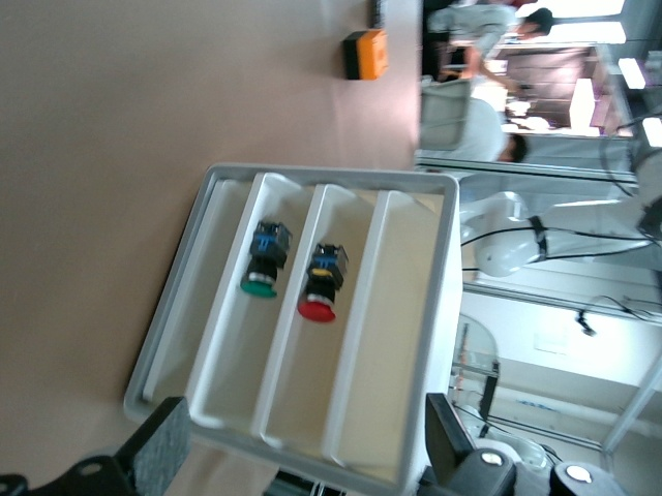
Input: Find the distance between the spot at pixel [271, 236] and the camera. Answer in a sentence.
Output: It's about 42 cm away.
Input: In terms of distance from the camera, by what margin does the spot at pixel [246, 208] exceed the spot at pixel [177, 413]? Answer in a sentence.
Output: The spot at pixel [246, 208] sits 28 cm further back.
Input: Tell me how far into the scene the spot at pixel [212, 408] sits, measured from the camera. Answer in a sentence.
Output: It's roughly 38 cm from the lens.
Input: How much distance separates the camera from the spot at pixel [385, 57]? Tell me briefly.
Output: About 83 cm.
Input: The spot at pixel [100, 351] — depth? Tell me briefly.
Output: Around 38 cm.
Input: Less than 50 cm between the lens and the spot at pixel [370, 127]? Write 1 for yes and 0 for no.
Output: 0
